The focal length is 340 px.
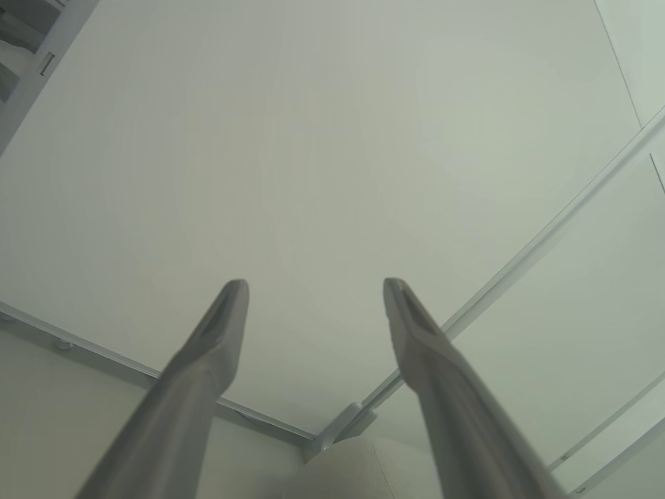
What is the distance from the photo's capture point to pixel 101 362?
74.0 cm

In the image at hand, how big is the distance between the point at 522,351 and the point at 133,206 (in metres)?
1.138

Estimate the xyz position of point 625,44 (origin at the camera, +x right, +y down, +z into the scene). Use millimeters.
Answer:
(616, -432, 707)

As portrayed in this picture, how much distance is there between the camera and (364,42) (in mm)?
582

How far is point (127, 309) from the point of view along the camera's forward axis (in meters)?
0.658

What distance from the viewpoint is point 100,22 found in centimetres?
47.1

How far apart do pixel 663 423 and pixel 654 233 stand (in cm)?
83.8

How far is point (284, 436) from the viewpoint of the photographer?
0.992 metres

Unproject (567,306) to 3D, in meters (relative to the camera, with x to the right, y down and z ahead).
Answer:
(0.715, 0.174, 1.025)

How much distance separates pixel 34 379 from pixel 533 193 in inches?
44.75

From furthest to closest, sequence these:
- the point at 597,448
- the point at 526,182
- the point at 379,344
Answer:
the point at 597,448 > the point at 379,344 > the point at 526,182

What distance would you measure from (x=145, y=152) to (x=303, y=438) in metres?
0.912

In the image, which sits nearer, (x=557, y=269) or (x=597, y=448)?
(x=557, y=269)

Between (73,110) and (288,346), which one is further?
(288,346)

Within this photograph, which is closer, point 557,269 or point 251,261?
point 251,261

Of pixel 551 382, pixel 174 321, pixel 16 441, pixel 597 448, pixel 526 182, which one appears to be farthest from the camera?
pixel 597 448

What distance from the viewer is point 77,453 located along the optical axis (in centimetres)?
55.2

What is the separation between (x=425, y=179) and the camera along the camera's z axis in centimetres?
72.5

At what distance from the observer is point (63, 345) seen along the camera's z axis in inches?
27.65

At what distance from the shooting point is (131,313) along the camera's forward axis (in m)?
0.665

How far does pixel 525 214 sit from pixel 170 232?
806 millimetres

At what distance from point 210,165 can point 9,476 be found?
0.582m

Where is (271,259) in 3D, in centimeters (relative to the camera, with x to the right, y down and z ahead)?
(-12.7, 2.1, 70.3)
